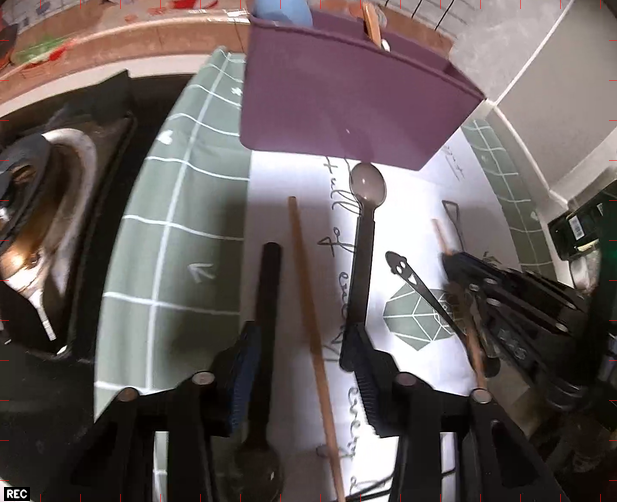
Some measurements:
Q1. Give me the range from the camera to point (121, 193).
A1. about 14.4 cm

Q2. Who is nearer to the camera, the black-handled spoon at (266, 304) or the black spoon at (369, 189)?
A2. the black-handled spoon

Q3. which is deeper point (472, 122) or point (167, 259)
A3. point (472, 122)

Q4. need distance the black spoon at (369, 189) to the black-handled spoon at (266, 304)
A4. about 12.3 cm

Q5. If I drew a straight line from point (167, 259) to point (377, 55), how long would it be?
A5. about 17.4 cm

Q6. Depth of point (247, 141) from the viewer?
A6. about 18.7 cm

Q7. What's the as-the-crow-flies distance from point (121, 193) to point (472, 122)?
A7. about 48.9 cm

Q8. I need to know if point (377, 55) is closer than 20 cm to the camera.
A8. yes

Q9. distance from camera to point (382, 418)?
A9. about 6.4 cm

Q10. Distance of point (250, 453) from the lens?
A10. about 10.7 cm

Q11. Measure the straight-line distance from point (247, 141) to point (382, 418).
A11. about 19.5 cm

